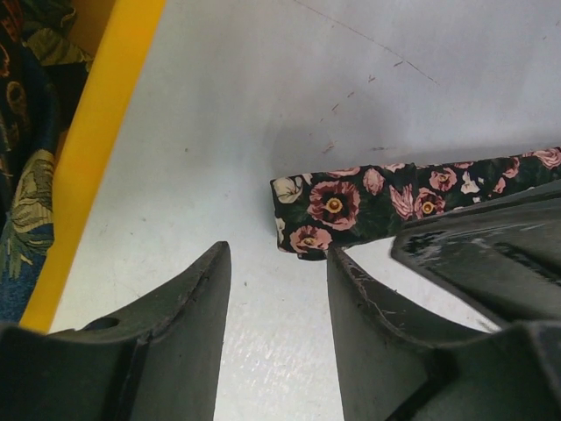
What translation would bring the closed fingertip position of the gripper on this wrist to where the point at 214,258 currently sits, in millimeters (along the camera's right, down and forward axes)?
(-20, -2, -23)

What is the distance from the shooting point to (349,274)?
109 millimetres

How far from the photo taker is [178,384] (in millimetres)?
79

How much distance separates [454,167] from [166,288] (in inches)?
7.18

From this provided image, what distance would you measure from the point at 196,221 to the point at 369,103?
0.364 feet

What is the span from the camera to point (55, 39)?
0.406 feet

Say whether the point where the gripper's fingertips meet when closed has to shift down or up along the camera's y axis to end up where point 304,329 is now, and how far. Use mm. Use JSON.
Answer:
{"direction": "down", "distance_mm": 49}

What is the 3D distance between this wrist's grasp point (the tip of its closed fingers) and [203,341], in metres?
0.053

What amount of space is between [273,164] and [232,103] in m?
0.035

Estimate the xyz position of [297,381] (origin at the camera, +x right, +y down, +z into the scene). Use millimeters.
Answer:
(10, 98, 215)

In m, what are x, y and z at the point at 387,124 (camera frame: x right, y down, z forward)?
(0.060, -0.048, 0.210)

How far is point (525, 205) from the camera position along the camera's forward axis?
12.1cm

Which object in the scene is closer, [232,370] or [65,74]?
[65,74]

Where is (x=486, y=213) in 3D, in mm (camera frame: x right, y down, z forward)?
(69, 1, 126)

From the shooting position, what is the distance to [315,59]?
0.190 m

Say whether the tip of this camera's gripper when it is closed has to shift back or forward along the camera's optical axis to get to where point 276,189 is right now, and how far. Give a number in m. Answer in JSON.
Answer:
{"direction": "forward", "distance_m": 0.022}

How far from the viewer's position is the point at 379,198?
0.559 feet

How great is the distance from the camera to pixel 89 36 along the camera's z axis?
0.455 ft

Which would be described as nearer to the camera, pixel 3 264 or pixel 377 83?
pixel 3 264

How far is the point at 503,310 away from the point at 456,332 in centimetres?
7.3

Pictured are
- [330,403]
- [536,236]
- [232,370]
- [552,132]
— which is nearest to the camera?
[536,236]

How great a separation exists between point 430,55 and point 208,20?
12.6 centimetres

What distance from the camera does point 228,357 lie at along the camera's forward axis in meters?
0.198

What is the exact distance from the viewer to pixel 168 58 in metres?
0.166

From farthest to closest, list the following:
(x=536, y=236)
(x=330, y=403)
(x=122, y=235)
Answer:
(x=330, y=403) > (x=122, y=235) > (x=536, y=236)

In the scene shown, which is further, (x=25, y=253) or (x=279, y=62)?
(x=279, y=62)

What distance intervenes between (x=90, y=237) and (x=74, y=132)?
0.076 metres
